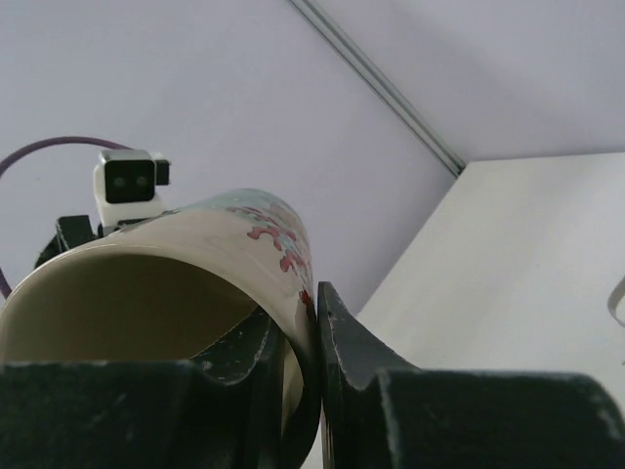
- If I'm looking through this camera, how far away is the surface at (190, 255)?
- 10.0 centimeters
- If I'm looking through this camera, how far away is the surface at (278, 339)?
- 9.3 centimeters
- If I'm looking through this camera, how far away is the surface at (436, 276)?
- 71.6 centimeters
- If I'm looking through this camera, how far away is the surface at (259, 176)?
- 78.9 centimeters
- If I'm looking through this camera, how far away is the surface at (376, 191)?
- 87.9 centimeters
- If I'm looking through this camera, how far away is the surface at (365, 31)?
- 73.3 centimeters
